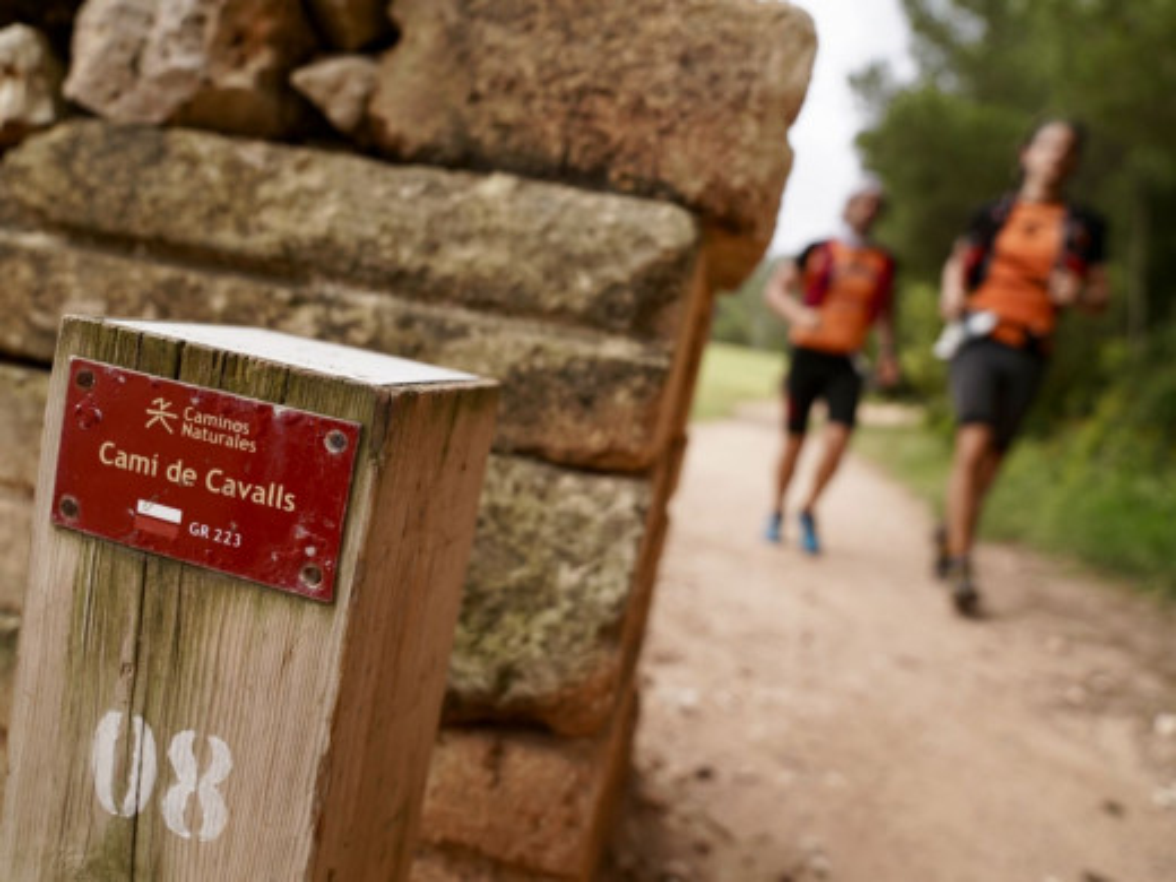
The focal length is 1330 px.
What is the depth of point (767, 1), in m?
2.538
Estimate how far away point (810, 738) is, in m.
3.810
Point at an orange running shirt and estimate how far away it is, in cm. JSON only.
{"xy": [1023, 267], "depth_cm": 456.4}
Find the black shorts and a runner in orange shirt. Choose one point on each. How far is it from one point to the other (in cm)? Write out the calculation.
Black shorts: at (996, 387), depth ≈ 463.3 cm
Runner in orange shirt: at (1009, 324), depth ≈ 458.9 cm
Gap across the image ≈ 21.9 cm
Depth gap = 463.3 − 458.9 = 4.4 cm
Distance = √(gap across the image² + depth gap²) = √(21.9² + 4.4²) = 22.3 cm
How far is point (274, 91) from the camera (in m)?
2.670
